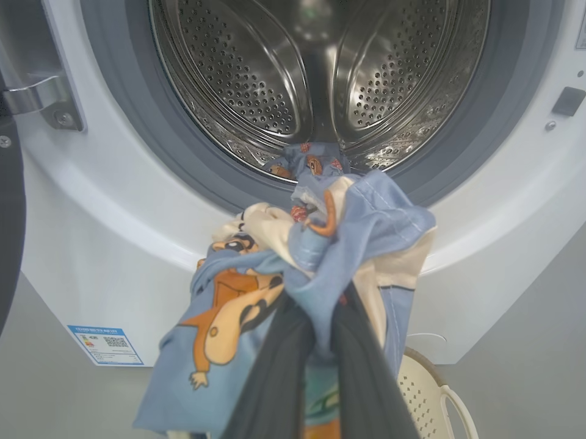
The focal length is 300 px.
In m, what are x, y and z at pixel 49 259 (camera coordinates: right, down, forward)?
(-0.235, 0.039, 0.309)

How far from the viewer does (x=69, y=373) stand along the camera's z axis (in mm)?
470

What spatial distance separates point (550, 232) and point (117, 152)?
0.423m

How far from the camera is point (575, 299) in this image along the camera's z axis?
2.063ft

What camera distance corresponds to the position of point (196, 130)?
0.922ft

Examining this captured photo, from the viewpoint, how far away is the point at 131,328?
1.283ft

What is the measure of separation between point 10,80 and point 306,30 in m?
0.422

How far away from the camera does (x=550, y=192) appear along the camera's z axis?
10.01 inches

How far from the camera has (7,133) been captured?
0.187 meters

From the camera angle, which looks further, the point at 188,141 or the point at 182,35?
the point at 182,35

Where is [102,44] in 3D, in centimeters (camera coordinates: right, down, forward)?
(-12.2, -11.3, 19.8)

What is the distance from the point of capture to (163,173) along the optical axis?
263mm

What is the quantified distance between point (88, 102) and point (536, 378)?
742 millimetres

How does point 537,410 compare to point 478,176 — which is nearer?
point 478,176

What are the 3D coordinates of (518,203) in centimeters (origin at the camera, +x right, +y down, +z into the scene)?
(22.6, -1.6, 27.1)

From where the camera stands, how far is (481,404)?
0.451 meters

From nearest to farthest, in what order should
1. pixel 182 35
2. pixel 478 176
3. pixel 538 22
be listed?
pixel 538 22 → pixel 478 176 → pixel 182 35

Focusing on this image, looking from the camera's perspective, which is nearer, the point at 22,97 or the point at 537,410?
the point at 22,97

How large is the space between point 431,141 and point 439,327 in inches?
10.56

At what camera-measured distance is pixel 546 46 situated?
18.7cm

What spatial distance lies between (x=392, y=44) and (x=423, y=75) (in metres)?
0.077

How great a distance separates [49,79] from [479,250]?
396mm

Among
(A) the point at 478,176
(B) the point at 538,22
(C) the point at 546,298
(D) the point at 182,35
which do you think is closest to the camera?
(B) the point at 538,22
